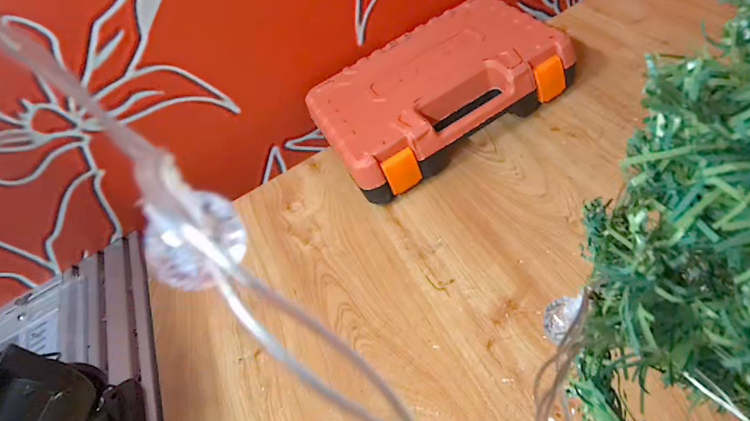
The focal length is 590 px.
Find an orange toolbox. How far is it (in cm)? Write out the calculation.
Location: (487, 61)
Edges: (338, 152), (544, 24)
Size in pixels = sqrt((544 - 338)**2 + (152 - 24)**2) = 243 px
True size ~ 26.3 cm
Distance from the camera = focal length * true size / size in pixels = 590 * 26.3 / 243 = 63.9 cm
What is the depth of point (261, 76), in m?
0.68
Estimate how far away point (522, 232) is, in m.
0.54
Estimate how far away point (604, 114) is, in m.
0.62
